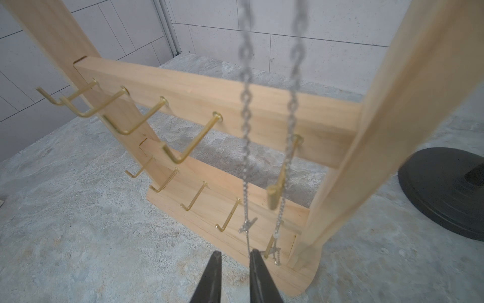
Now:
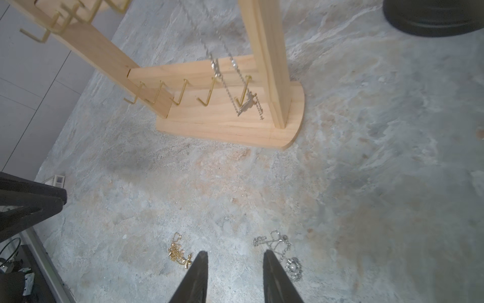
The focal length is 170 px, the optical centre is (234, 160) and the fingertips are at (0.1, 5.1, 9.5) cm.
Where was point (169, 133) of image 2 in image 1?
[159, 207]
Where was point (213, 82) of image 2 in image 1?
[237, 202]
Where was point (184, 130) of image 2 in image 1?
[178, 214]
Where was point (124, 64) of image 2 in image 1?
[142, 133]
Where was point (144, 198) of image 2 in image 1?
[93, 286]
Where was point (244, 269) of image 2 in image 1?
out of view
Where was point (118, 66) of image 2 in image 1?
[136, 132]
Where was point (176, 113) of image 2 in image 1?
[175, 189]
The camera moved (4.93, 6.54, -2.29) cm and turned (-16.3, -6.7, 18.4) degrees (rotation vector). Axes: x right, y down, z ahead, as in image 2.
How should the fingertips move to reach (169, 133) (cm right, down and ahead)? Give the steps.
Match in image 1: (159, 207)
Lens distortion: small, but non-square pixels can throw off triangulation
Estimated depth ≈ 30.2 cm
Right of the camera ≈ -11.5 cm
Down from the camera ≈ -4.5 cm
Offset = (right, down, depth) - fingertips = (-11.5, -4.5, 30.2) - (0.1, 5.1, 9.5) = (-11.6, -9.6, 20.7) cm
If I closed now, would that point be between the fingertips? no
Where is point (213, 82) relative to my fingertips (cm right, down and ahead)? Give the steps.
Match in image 1: (237, 202)
Lens distortion: small, but non-square pixels can throw off triangulation
Estimated depth ≈ 18.3 cm
Right of the camera ≈ -2.2 cm
Down from the camera ≈ -7.8 cm
Offset = (right, down, depth) - fingertips = (-2.2, -7.8, 18.3) - (0.1, 5.1, 9.5) = (-2.3, -12.9, 8.8) cm
If I closed now, would that point be between the fingertips? no
